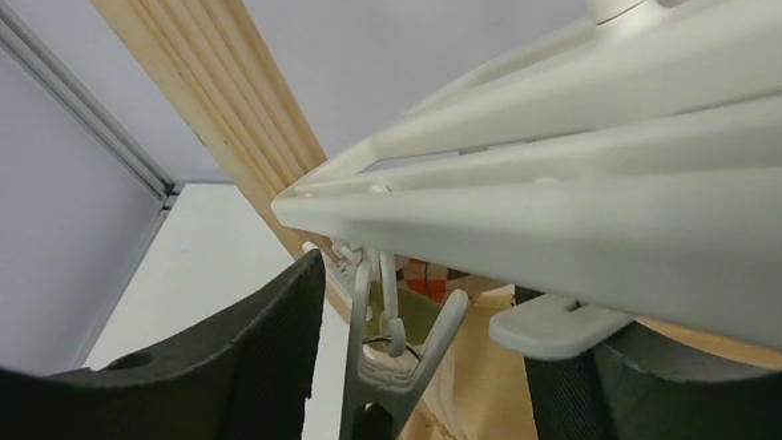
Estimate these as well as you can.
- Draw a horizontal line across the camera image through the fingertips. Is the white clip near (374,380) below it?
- Yes.
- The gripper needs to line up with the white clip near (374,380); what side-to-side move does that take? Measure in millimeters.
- 11 millimeters left.
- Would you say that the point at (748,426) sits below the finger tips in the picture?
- Yes.
